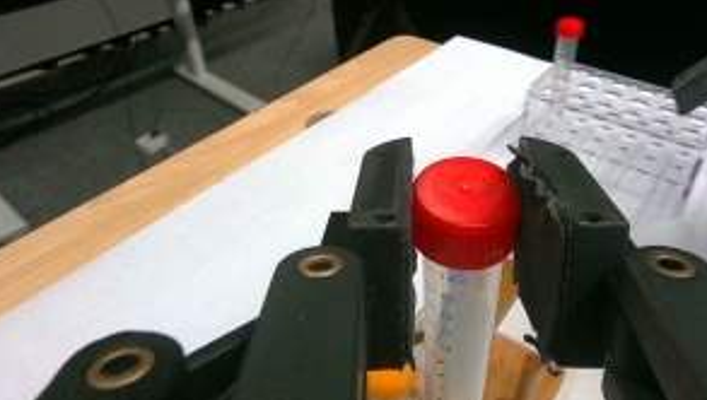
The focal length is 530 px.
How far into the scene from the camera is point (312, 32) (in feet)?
7.356

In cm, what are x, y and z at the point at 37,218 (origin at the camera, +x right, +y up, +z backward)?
(-81.0, -4.3, -145.9)

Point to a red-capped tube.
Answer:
[459, 285]

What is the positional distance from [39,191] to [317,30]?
48.28 inches

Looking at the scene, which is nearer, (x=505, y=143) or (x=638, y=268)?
(x=638, y=268)

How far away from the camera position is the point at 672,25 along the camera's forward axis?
36.05 inches

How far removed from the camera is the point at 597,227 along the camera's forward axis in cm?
6.9

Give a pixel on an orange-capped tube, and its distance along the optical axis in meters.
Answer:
(387, 389), 0.194 meters

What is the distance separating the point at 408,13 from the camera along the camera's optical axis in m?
1.530

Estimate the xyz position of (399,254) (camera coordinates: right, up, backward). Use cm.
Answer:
(0.7, -0.8, -7.7)

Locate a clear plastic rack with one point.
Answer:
(623, 124)

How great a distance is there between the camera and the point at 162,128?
1731mm

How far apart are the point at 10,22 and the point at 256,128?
1.301 meters

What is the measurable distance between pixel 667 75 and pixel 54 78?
2.030 meters

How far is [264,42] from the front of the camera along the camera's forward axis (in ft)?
7.205

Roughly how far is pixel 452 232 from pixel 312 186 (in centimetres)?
39.6

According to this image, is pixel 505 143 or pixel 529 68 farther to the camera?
pixel 529 68

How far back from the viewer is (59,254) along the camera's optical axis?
46.7 cm

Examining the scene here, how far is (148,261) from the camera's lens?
42.5cm

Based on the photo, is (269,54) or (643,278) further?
(269,54)
